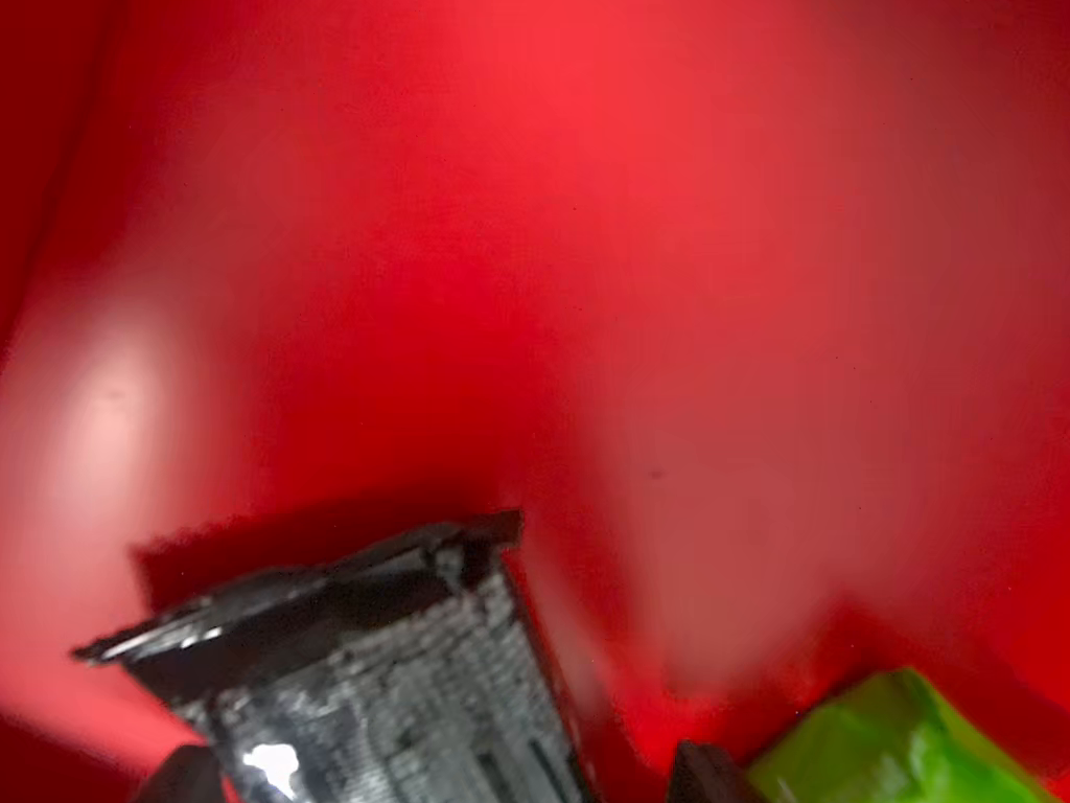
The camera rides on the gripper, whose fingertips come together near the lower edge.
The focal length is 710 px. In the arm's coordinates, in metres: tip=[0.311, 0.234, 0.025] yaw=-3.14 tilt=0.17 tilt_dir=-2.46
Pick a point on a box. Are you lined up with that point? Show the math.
Box: pixel (542, 87)
Where the gripper would land: (446, 779)
Error right in the image ≈ 0.010 m
Error up in the image ≈ 0.082 m
Image right, in the arm's axes = (cos(yaw), sin(yaw)) = (cos(-3.14), sin(-3.14)) = (-1.000, -0.002)
Image up, in the arm's axes = (-sin(yaw), cos(yaw)) = (0.002, -1.000)
Move = error right × image right + error up × image up = 0.010 × (-1.000, -0.002) + 0.082 × (0.002, -1.000) = (-0.010, -0.082) m
Target = tip + move = (0.311, 0.234) + (-0.010, -0.082) = (0.301, 0.152) m
Length of the move = √((-0.010)² + (-0.082)²) = 0.083 m
Lined up (within 0.02 m)? 0.083 ≥ 0.02, so no
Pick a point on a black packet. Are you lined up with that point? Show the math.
Black packet: pixel (380, 684)
Where the gripper would land: (446, 779)
Error right in the image ≈ -0.008 m
Error up in the image ≈ 0.022 m
Image right, in the arm's axes = (cos(yaw), sin(yaw)) = (cos(-3.14), sin(-3.14)) = (-1.000, -0.002)
Image up, in the arm's axes = (-sin(yaw), cos(yaw)) = (0.002, -1.000)
Move = error right × image right + error up × image up = -0.008 × (-1.000, -0.002) + 0.022 × (0.002, -1.000) = (0.008, -0.022) m
Target = tip + move = (0.311, 0.234) + (0.008, -0.022) = (0.319, 0.212) m
Length of the move = √(0.008² + (-0.022)²) = 0.023 m
Lined up (within 0.02 m)? 0.023 ≥ 0.02, so no
